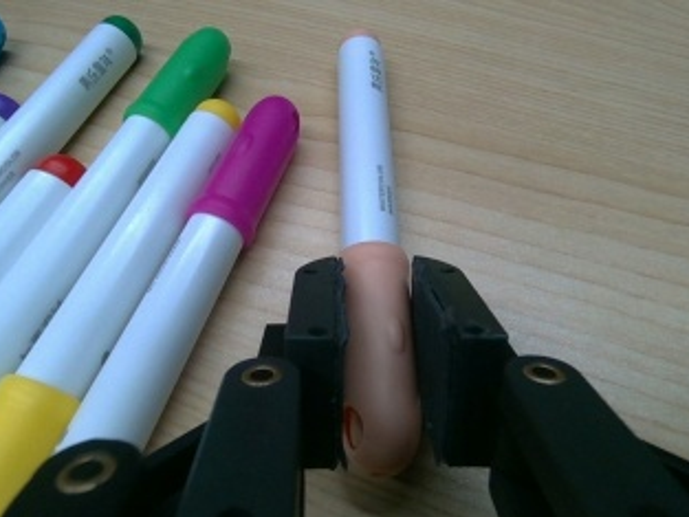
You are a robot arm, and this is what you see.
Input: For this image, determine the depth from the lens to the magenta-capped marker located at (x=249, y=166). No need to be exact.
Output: 13 centimeters
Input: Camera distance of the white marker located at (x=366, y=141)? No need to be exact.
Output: 12 centimeters
